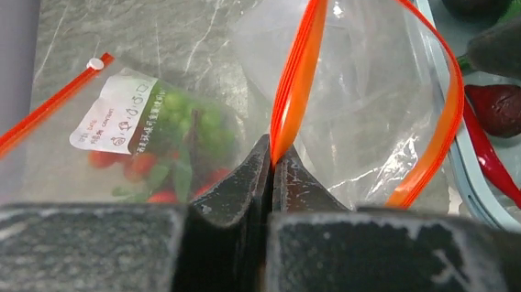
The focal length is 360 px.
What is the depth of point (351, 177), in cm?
35.5
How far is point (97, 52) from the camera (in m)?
0.475
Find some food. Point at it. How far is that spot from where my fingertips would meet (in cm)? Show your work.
Where the fingertips would meet: at (295, 147), depth ≈ 14.9 cm
Food: at (504, 106), depth ≈ 31.3 cm
Forward = object depth − fingertip depth = 31.3 − 14.9 = 16.4 cm
Right of the fingertips ≈ 18.5 cm
Down from the fingertips ≈ -1.5 cm
Distance = √(forward² + right² + down²) = √(16.4² + 18.5² + (-1.5)²) = 24.8 cm
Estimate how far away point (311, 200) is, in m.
0.093
